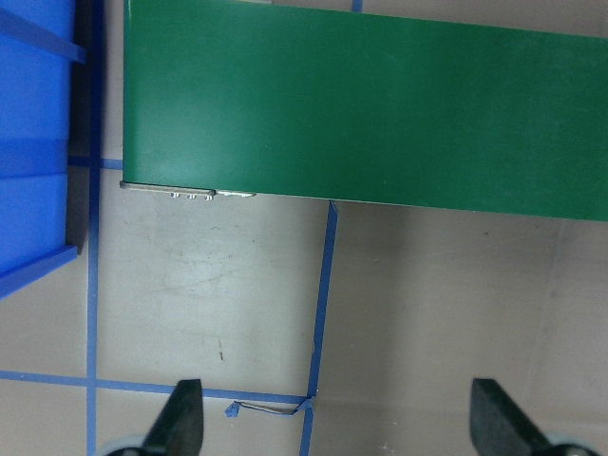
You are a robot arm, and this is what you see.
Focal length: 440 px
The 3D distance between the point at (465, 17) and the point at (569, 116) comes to 13.6 centimeters.
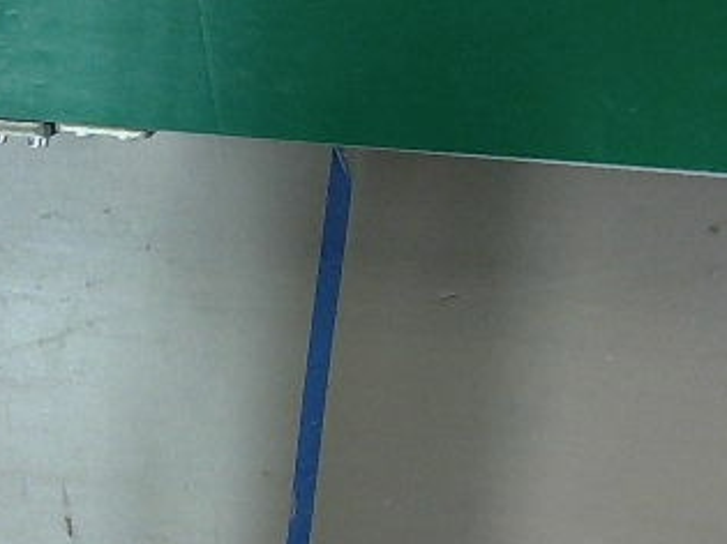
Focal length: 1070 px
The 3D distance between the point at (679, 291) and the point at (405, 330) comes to 11.9 centimeters.
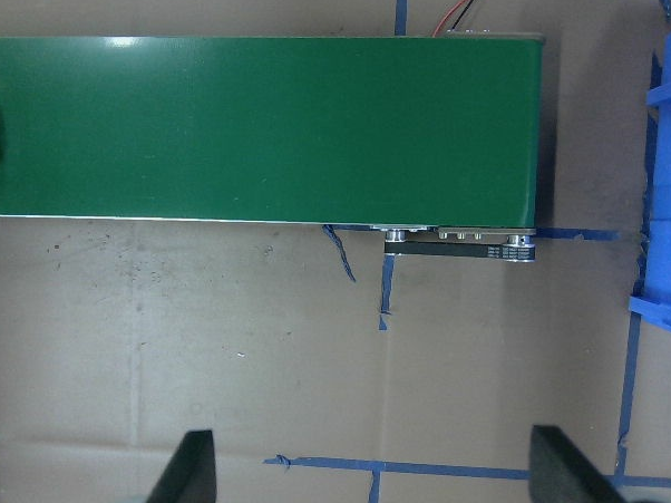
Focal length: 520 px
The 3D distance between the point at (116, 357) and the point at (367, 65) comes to 37.0 centimeters.
